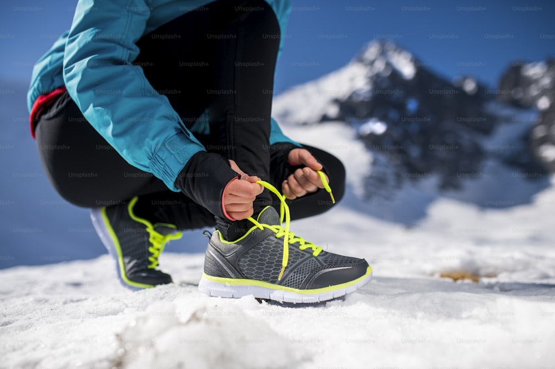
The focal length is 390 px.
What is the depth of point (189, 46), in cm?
82.2
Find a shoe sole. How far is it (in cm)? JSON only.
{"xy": [277, 290], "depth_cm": 60.7}
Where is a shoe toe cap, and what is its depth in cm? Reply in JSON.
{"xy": [338, 275], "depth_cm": 60.9}
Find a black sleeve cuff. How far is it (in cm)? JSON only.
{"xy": [206, 180], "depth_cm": 55.0}
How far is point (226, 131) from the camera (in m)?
0.68
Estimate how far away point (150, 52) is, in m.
0.80
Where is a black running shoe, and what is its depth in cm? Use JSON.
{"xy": [278, 264], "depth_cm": 61.9}
